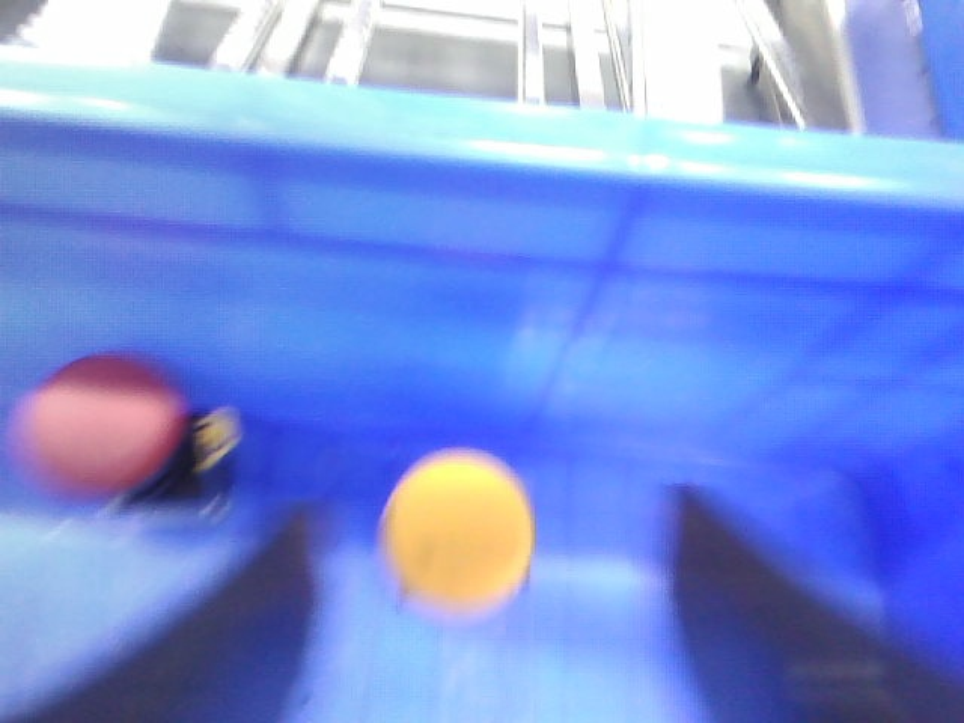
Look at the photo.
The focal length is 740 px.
> A box must be placed so both the yellow button at (455,530) and the red button at (98,427) are to its left in the image. Which one should it sit just beside, the red button at (98,427) or the yellow button at (455,530)?
A: the yellow button B: the red button
A
> When the yellow button at (455,530) is pulled away from the red button at (98,427), which side of the yellow button at (455,530) goes first, left or right?
A: right B: left
A
